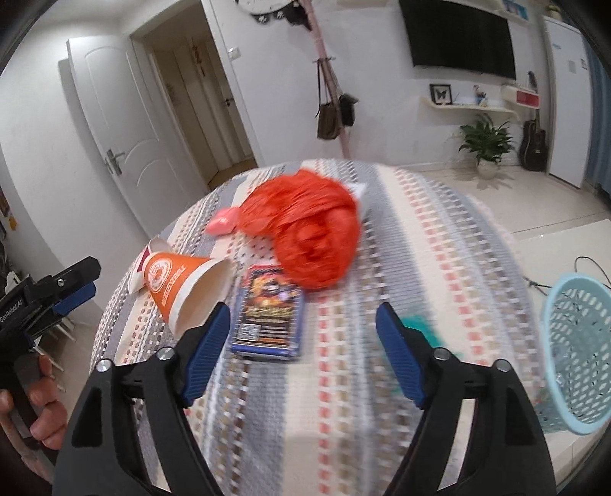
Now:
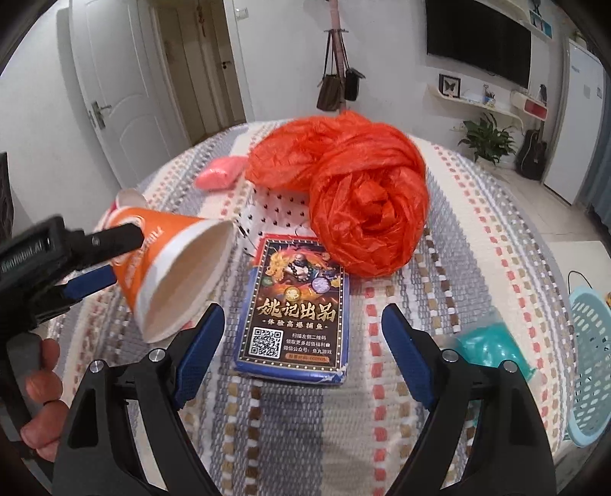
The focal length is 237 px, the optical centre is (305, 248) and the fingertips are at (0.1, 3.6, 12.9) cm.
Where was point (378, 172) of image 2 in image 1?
[316, 216]
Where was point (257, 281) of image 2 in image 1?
[245, 296]
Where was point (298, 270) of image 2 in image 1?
[271, 287]
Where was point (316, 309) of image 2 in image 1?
[279, 311]
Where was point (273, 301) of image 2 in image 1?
[254, 307]
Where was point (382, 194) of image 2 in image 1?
[317, 232]
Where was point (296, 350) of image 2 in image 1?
[266, 335]
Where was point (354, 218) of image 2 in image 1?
[299, 251]
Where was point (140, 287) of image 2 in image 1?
[171, 308]
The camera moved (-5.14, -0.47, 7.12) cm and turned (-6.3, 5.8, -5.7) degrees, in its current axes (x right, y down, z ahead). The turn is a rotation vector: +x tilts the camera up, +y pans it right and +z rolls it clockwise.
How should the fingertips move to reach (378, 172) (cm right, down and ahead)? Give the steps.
In image 1: (316, 216)
Lens distortion: small
Corrected for the turn = (316, 216) rotated by (6.3, -5.8, 5.7) degrees = (296, 189)
Shift in x = 296 − 378 = -82 px
Pixels from centre = 296 − 305 = -9 px
Depth = (focal length × move right − pixels from centre × move ahead) ÷ shift = (237 × (-5.14) − (-9) × 7.12) ÷ (-82) = (-1218.18 − (-64.08)) ÷ (-82) = -1154.1 ÷ (-82) = 14.1 cm
Right of the camera ≈ 4.7 cm
Down from the camera ≈ -4.9 cm
Offset = (right, down, depth) − fingertips = (4.7, -4.9, 14.1) − (0.1, 3.6, 12.9) = (4.6, -8.5, 1.2) cm
Between the fingers? no
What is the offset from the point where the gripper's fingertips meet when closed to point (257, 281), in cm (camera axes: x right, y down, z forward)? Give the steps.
In image 1: (245, 296)
Lens distortion: too large to triangulate
Depth ≈ 13.6 cm
Right of the camera = (x − centre x) × depth ÷ focal length = (257 − 305) × 13.6 ÷ 237 = -2.8 cm
Down from the camera = (y − centre y) × depth ÷ focal length = (281 − 248) × 13.6 ÷ 237 = 1.9 cm
Offset = (right, down, depth) − fingertips = (-2.8, 1.9, 13.6) − (0.1, 3.6, 12.9) = (-2.9, -1.7, 0.7) cm
Between the fingers? maybe
